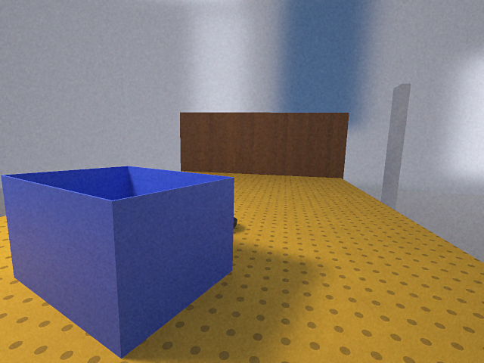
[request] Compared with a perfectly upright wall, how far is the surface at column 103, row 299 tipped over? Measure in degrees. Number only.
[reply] 0
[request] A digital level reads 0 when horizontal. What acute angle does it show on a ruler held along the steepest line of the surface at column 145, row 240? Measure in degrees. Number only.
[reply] 90
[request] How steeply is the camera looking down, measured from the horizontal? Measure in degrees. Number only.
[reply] 9
